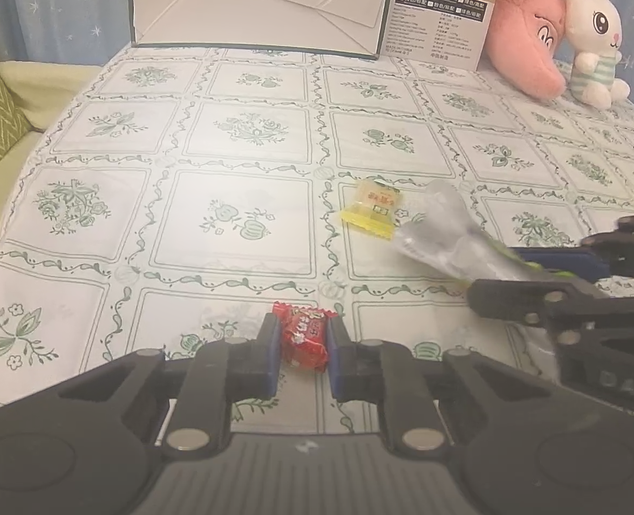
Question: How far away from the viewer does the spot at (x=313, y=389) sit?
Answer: 16.6 cm

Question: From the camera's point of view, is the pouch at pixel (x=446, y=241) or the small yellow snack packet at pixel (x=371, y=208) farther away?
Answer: the small yellow snack packet

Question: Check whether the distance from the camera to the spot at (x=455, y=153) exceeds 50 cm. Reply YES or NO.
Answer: NO

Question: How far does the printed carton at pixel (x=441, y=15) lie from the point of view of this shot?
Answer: 38.7 cm

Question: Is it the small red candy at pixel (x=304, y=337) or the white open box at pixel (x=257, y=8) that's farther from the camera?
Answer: the white open box

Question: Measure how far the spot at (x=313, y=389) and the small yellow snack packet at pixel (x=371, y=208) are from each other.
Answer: 11.1 cm

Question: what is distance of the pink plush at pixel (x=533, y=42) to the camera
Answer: 39.0 cm

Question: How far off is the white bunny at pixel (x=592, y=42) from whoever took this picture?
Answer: 38.1 cm

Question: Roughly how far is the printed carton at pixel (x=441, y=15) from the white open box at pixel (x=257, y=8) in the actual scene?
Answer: 20.8 cm

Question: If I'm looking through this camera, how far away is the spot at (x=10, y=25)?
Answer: 73.9 cm

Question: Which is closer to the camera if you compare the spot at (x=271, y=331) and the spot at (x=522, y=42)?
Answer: the spot at (x=271, y=331)

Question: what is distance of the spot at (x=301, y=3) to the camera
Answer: 35.6 cm

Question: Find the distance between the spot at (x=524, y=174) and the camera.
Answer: 29.3 cm

